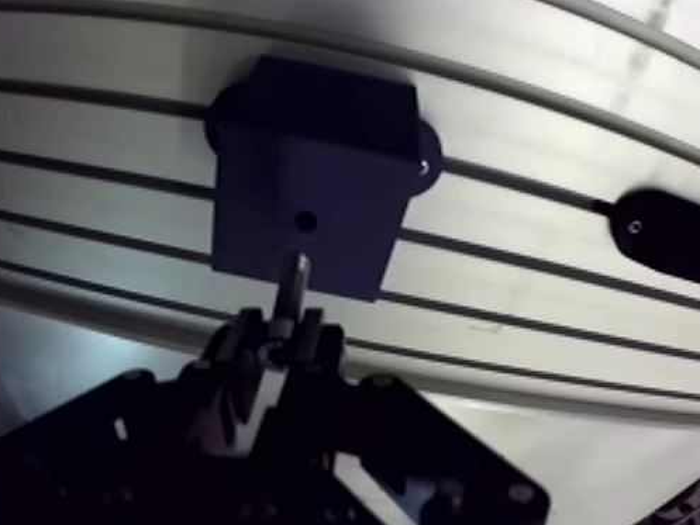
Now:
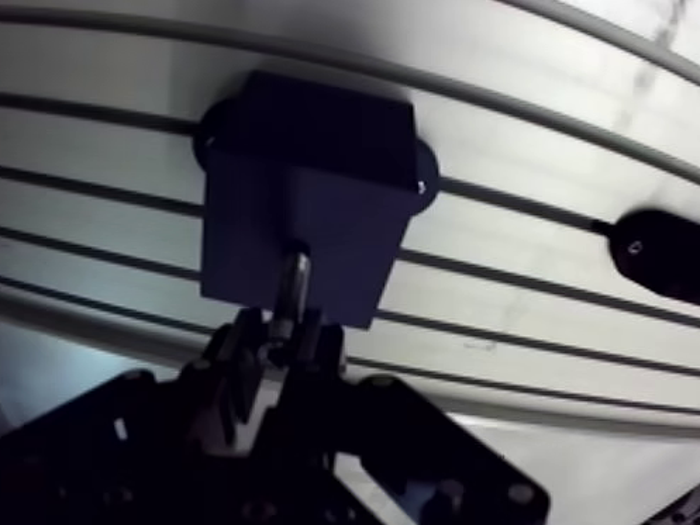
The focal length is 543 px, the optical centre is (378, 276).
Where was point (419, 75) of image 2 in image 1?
[422, 58]
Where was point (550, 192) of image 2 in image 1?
[550, 171]
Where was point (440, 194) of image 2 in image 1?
[442, 175]
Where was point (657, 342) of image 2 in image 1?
[659, 325]
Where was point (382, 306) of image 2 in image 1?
[384, 286]
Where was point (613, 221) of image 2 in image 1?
[613, 201]
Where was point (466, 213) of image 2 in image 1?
[469, 193]
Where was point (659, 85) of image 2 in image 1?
[654, 65]
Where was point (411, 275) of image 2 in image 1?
[414, 255]
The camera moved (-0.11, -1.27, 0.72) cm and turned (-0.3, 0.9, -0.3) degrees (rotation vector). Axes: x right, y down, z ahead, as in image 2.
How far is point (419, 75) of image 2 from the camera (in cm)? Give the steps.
In image 1: (422, 58)
Lens distortion: too large to triangulate
Depth by eye ~ 22.8 cm
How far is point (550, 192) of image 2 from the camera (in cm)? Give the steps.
In image 1: (550, 171)
Lens distortion: too large to triangulate
Depth by eye ~ 26.2 cm
